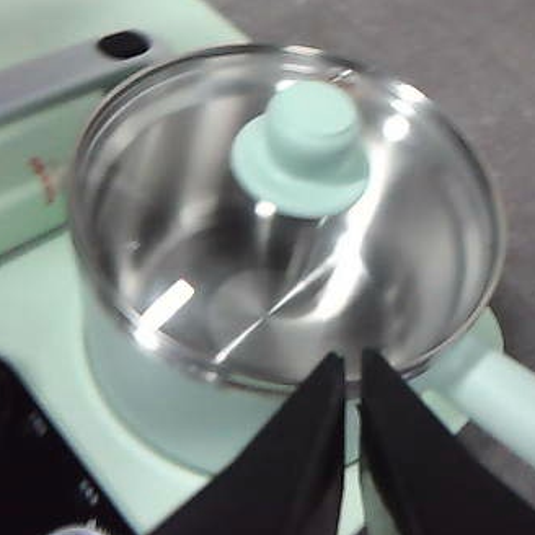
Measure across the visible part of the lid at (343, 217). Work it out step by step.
Actual size ≈ 15.4 cm
Opposite edges: (70, 217), (501, 217)
Apparent size = 501 − 70 = 431 px
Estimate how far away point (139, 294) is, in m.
0.297
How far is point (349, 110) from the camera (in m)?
0.240
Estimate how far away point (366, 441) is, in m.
0.106
